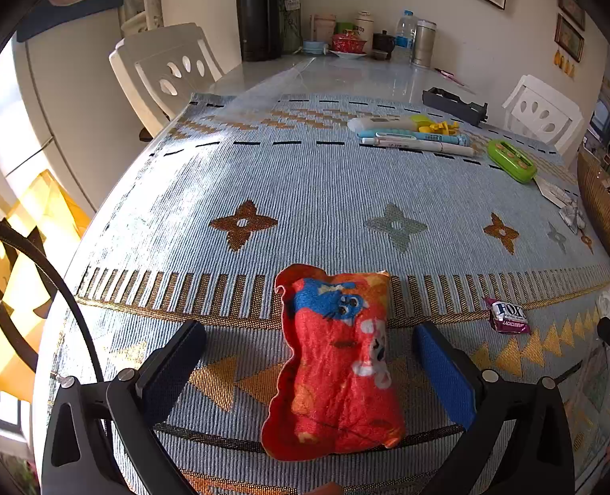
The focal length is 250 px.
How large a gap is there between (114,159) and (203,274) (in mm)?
947

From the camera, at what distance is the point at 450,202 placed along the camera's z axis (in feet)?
0.56

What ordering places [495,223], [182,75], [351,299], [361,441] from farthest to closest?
[182,75], [495,223], [351,299], [361,441]

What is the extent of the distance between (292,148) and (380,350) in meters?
0.18

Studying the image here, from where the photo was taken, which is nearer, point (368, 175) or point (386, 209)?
point (386, 209)

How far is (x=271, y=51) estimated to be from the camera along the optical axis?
53.0 centimetres

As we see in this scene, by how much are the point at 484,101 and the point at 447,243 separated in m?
0.63

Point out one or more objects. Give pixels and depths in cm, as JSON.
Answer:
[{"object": "red cloth pouch", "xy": [337, 365], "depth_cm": 8.0}]

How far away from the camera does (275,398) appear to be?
2.98 inches

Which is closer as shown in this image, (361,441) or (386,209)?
(361,441)

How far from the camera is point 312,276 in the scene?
11.1 cm

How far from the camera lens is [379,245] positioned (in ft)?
0.47

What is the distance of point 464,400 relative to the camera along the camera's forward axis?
54 mm

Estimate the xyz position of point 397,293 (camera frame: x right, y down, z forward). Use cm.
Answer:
(4.9, 2.5, 12.3)

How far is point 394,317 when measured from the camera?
0.12 metres

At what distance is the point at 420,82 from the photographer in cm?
43.6

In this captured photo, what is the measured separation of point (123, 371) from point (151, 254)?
96 mm

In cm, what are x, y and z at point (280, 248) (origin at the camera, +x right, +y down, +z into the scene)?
(-1.4, 0.0, 14.2)
